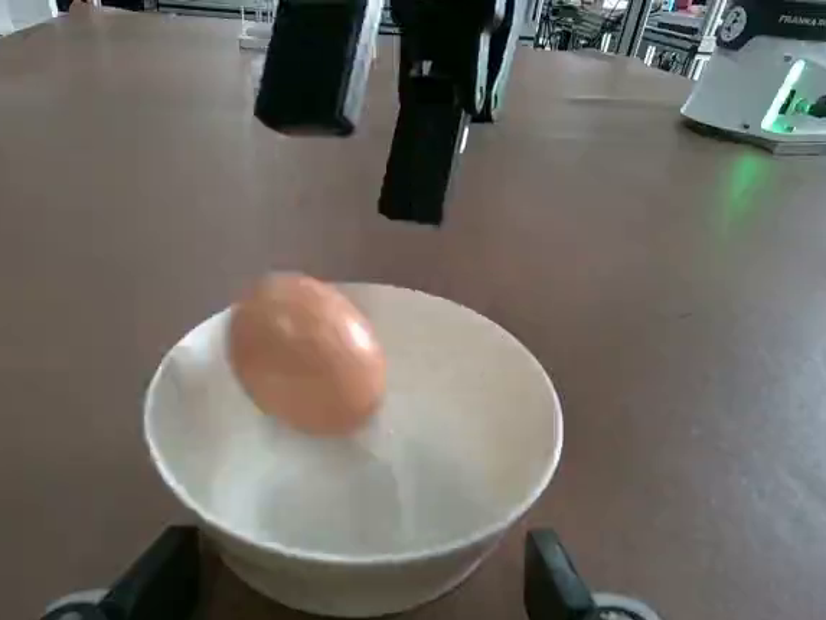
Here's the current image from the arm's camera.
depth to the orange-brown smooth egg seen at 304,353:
16.9 cm
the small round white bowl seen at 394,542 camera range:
16.9 cm
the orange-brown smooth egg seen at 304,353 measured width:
5.6 cm
